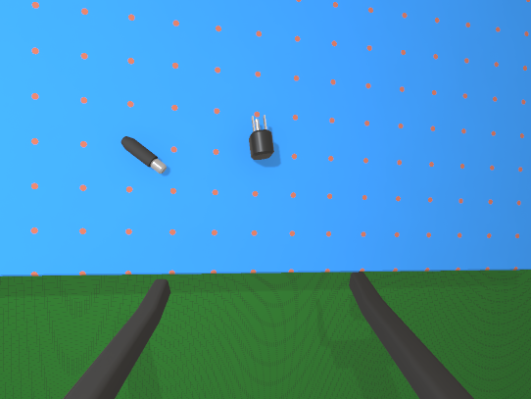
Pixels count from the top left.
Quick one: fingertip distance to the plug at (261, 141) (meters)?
0.177 m
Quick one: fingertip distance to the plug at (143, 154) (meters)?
0.211 m
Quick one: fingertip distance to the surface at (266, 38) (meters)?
0.295 m
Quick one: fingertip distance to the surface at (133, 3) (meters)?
0.330 m
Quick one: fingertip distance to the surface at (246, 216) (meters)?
0.179 m
